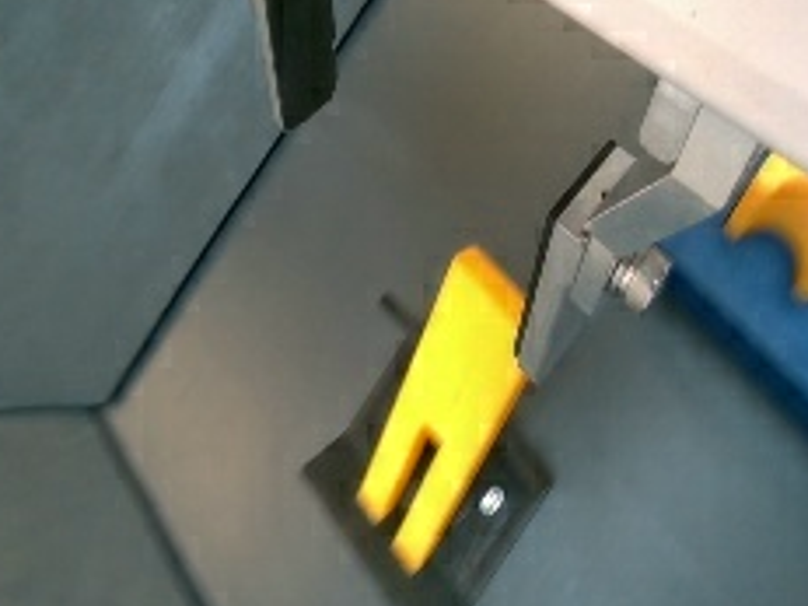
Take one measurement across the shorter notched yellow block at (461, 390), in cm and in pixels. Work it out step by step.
Actual size ≈ 15.8 cm
Edges: (395, 555), (506, 279)
Apparent size = sqrt((506 - 395)^2 + (555 - 279)^2) = 297 px
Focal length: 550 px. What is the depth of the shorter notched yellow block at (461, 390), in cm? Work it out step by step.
Distance = focal length * actual size / apparent size = 550 * 15.8 / 297 = 29.3 cm
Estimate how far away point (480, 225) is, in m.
0.381
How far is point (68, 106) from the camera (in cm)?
39.9
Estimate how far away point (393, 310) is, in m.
0.319
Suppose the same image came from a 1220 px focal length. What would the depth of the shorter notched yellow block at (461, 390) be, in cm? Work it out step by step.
Distance = focal length * actual size / apparent size = 1220 * 15.8 / 297 = 64.9 cm
